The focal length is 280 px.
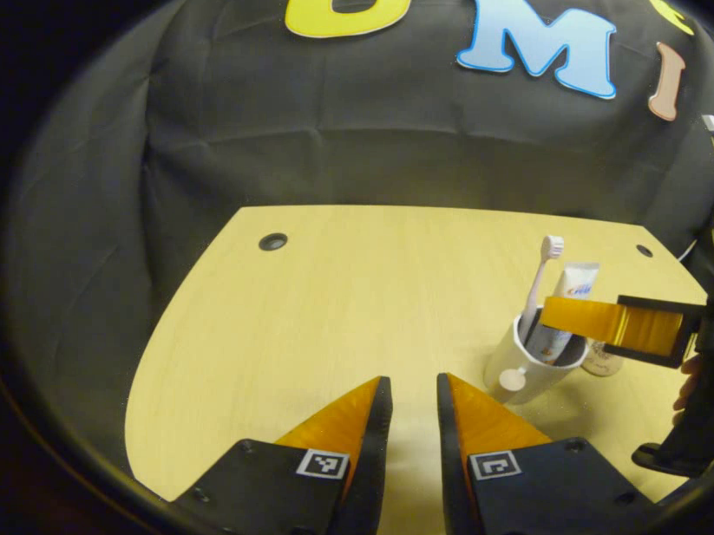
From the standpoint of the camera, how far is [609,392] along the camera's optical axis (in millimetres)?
221

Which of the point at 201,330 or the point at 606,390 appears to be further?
the point at 201,330

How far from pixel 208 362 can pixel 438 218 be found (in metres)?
0.568

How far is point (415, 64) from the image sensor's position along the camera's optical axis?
46.0cm

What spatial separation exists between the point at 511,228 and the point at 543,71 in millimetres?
474

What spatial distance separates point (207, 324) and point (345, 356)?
236 millimetres

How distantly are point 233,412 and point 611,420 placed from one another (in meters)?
0.484

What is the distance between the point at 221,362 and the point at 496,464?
0.377 metres

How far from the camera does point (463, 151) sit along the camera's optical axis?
56.9cm

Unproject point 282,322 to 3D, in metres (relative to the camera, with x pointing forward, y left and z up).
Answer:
(0.395, 0.113, -0.090)

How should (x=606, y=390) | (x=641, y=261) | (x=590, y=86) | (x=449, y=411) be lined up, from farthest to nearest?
(x=641, y=261), (x=590, y=86), (x=606, y=390), (x=449, y=411)

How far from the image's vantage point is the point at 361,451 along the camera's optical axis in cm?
8.2

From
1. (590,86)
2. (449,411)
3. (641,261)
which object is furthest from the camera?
(641,261)

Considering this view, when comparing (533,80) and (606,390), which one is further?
(533,80)

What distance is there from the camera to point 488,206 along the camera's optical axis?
636 mm

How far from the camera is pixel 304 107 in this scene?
0.563m

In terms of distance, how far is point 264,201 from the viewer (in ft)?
2.382

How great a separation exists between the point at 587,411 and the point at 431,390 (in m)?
0.216

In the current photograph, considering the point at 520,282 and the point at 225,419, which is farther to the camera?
the point at 520,282

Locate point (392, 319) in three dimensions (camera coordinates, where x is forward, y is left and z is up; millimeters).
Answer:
(387, -49, -85)

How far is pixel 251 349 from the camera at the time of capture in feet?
1.174

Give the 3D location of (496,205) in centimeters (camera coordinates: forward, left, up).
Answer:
(63.0, -35.3, 18.5)

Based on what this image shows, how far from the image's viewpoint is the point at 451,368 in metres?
0.311
